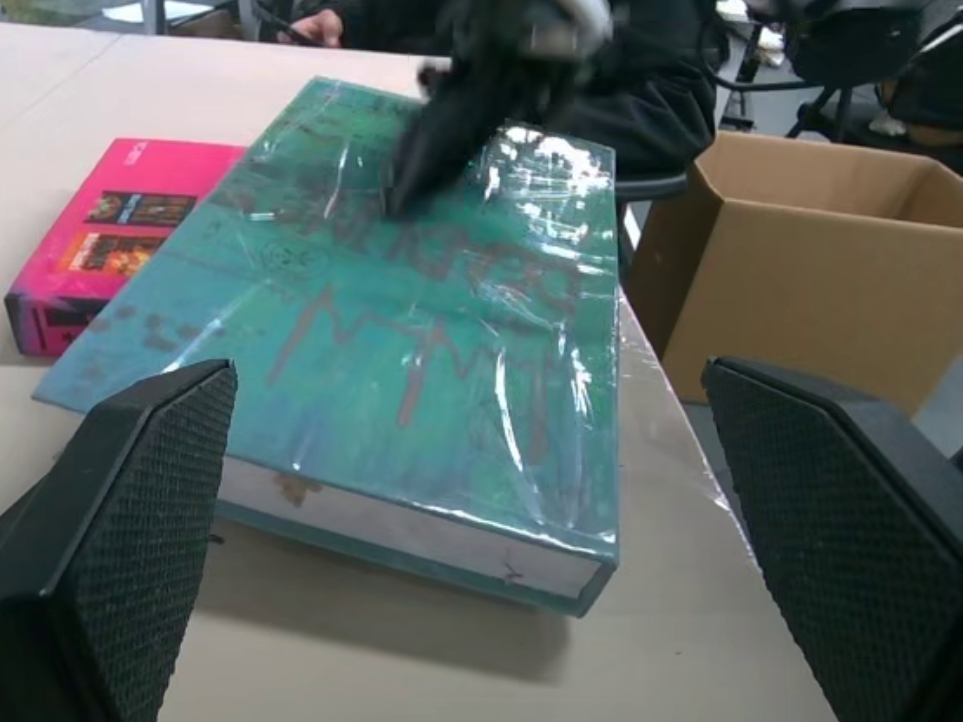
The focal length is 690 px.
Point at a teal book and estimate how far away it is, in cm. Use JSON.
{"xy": [425, 422], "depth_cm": 19.6}
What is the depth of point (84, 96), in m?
0.50
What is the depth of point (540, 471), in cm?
18.7
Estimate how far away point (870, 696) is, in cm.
6.5
